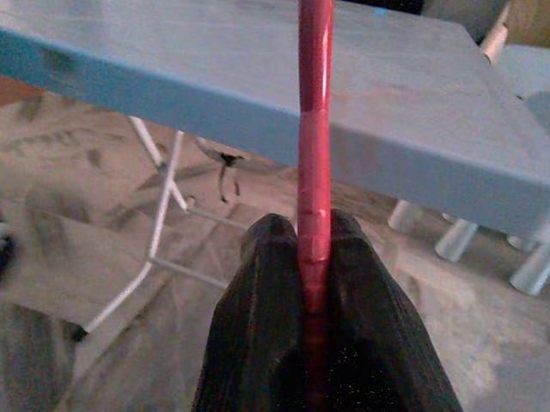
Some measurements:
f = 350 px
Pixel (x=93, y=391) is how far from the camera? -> 744 mm.
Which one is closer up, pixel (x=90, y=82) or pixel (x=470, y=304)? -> Pixel (x=90, y=82).
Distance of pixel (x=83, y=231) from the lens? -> 1062 mm.
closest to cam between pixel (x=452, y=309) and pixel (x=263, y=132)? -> Pixel (x=263, y=132).
